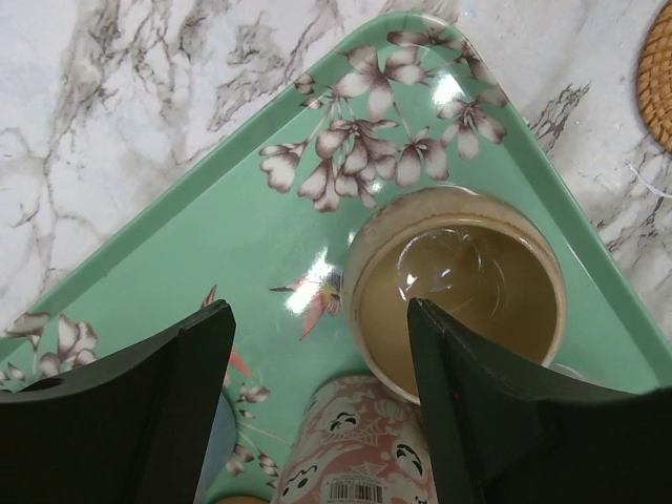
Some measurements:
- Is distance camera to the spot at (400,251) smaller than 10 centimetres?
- no
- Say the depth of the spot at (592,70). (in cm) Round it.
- I'd estimate 22 centimetres.
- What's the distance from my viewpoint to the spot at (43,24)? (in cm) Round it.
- Looks like 26 centimetres.
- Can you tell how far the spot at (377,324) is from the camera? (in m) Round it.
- Roughly 0.20 metres.
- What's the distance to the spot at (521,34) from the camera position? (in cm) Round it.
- Approximately 22 centimetres.
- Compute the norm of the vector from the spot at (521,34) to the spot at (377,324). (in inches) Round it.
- That's roughly 7 inches.
